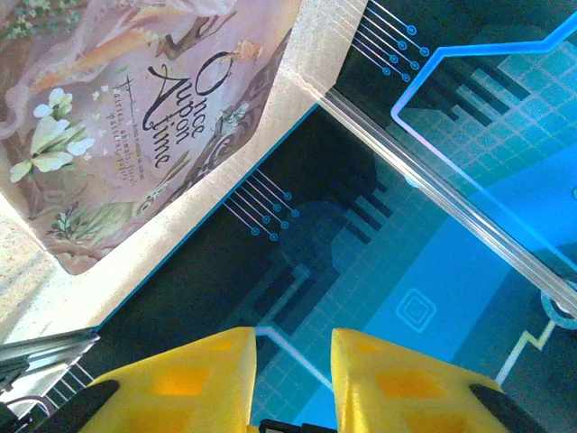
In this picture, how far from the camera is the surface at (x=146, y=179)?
Maybe 200 millimeters.

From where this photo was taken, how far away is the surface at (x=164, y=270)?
Roughly 731 millimeters.

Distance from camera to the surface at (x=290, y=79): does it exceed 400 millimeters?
Yes

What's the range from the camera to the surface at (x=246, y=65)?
Somewhere near 201 millimeters.

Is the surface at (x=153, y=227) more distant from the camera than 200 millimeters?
Yes

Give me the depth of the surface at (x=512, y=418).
That's 53 millimeters.

